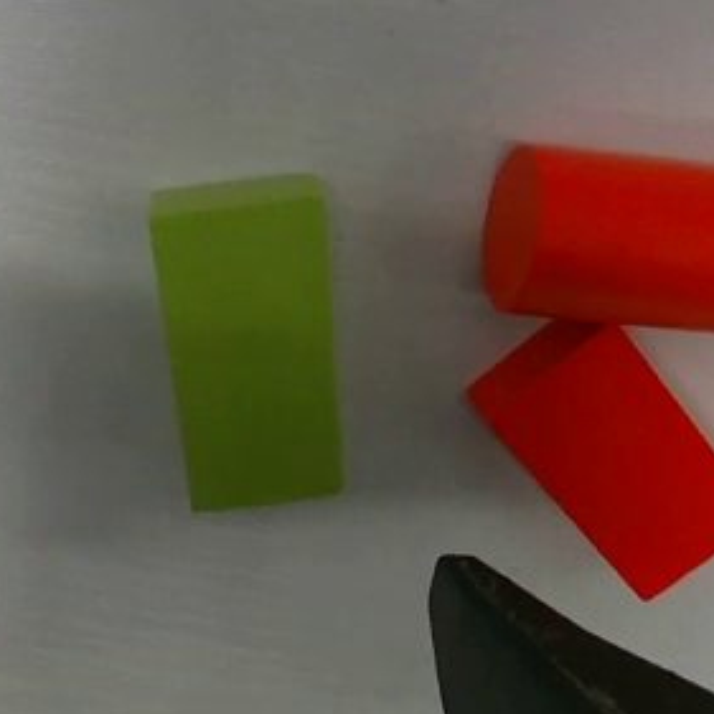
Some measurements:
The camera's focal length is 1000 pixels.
If a tool sweeps the red rectangular block at x=613, y=458 rightward in the camera image, does the red rectangular block at x=613, y=458 get closer to the lime-green block at x=250, y=341? -> No
After turning the image 90 degrees clockwise, is the lime-green block at x=250, y=341 below or above the red cylinder at x=679, y=242? -> Above
Suppose the photo is turned upside down. Does the red cylinder at x=679, y=242 end up nearer the top than the red rectangular block at x=613, y=458? -> No
For the red rectangular block at x=613, y=458 to come late in a sideways sweep across the picture, which side should the sweep start on, left or right? -> Left
